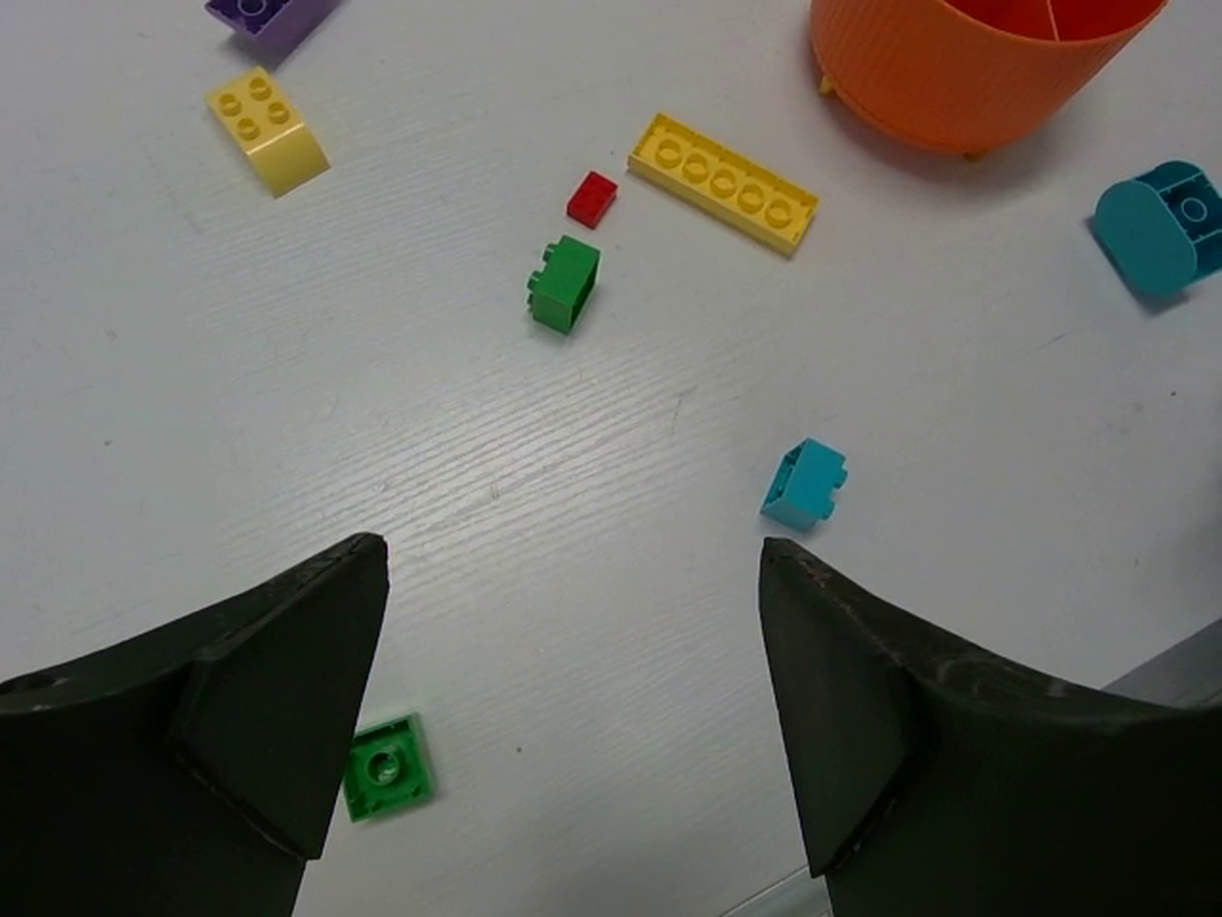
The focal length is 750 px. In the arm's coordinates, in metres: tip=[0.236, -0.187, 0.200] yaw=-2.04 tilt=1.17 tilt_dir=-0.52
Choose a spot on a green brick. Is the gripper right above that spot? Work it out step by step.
Green brick: at (388, 774)
Where the gripper would land: (534, 623)
Error right in the image ≈ -0.056 m
Error up in the image ≈ -0.061 m
Image right, in the arm's axes = (cos(yaw), sin(yaw)) = (cos(-2.04), sin(-2.04)) = (-0.452, -0.892)
Image up, in the arm's axes = (-sin(yaw), cos(yaw)) = (0.892, -0.452)
Move = error right · image right + error up · image up = -0.056 · (-0.452, -0.892) + (-0.061) · (0.892, -0.452) = (-0.029, 0.078) m
New position = tip + move = (0.236, -0.187) + (-0.029, 0.078) = (0.207, -0.109) m
Length of the move = √((-0.029)² + 0.078²) = 0.083 m
Lined up (within 0.02 m)? 0.083 ≥ 0.02, so no
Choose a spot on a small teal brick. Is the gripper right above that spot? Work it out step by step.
Small teal brick: at (812, 472)
Where the gripper would land: (534, 623)
Error right in the image ≈ 0.116 m
Error up in the image ≈ 0.062 m
Image right, in the arm's axes = (cos(yaw), sin(yaw)) = (cos(-2.04), sin(-2.04)) = (-0.452, -0.892)
Image up, in the arm's axes = (-sin(yaw), cos(yaw)) = (0.892, -0.452)
Move = error right · image right + error up · image up = 0.116 · (-0.452, -0.892) + 0.062 · (0.892, -0.452) = (0.003, -0.131) m
New position = tip + move = (0.236, -0.187) + (0.003, -0.131) = (0.239, -0.318) m
Length of the move = √(0.003² + (-0.131)²) = 0.131 m
Lined up (within 0.02 m)? 0.131 ≥ 0.02, so no
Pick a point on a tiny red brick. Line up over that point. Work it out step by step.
Tiny red brick: at (596, 191)
Where the gripper would land: (534, 623)
Error right in the image ≈ 0.024 m
Error up in the image ≈ 0.209 m
Image right, in the arm's axes = (cos(yaw), sin(yaw)) = (cos(-2.04), sin(-2.04)) = (-0.452, -0.892)
Image up, in the arm's axes = (-sin(yaw), cos(yaw)) = (0.892, -0.452)
Move = error right · image right + error up · image up = 0.024 · (-0.452, -0.892) + 0.209 · (0.892, -0.452) = (0.176, -0.116) m
New position = tip + move = (0.236, -0.187) + (0.176, -0.116) = (0.412, -0.303) m
Length of the move = √(0.176² + (-0.116)²) = 0.211 m
Lined up to begin with (within 0.02 m)? 0.211 ≥ 0.02, so no
